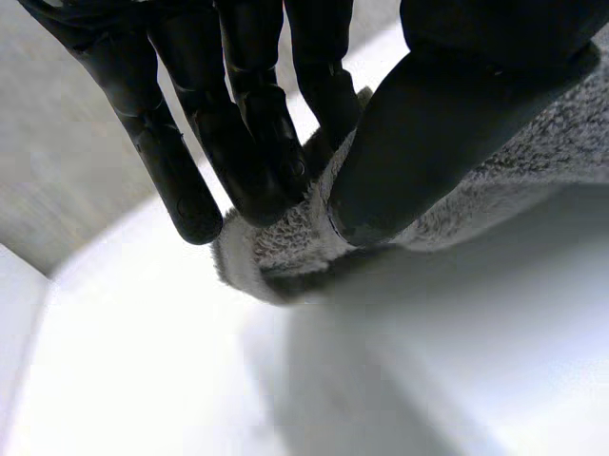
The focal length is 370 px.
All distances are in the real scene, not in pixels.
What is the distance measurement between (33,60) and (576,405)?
0.751 m

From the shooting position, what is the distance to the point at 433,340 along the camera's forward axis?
24.0 centimetres

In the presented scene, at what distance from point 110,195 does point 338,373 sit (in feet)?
1.950

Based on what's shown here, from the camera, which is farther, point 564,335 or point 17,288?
point 17,288

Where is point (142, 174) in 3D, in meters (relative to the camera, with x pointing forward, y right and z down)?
(0.690, -0.303, -0.106)

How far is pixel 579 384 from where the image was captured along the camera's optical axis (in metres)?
0.189

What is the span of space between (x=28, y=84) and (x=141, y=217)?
260 mm

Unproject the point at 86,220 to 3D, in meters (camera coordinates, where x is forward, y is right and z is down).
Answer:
(0.681, -0.403, -0.019)

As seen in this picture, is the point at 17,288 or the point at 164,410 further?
the point at 17,288

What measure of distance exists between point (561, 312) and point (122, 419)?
0.349 meters

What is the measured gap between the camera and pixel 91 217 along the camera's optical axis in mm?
683

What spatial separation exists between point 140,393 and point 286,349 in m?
0.153

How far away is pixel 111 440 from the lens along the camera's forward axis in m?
0.314

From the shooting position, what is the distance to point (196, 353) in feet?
1.102

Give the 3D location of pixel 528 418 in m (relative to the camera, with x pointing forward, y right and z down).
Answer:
(0.190, 0.115, 0.097)

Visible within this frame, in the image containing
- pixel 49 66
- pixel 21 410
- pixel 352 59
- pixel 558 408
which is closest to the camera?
pixel 558 408

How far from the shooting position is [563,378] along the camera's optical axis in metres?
0.194

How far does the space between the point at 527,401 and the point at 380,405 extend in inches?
3.17

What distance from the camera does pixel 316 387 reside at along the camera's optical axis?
25.8 cm

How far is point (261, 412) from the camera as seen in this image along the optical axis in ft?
0.866

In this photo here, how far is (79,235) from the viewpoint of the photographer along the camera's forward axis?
0.685m

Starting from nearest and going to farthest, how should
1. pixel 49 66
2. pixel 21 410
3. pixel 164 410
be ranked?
1. pixel 164 410
2. pixel 21 410
3. pixel 49 66

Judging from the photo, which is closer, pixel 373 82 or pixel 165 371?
pixel 165 371
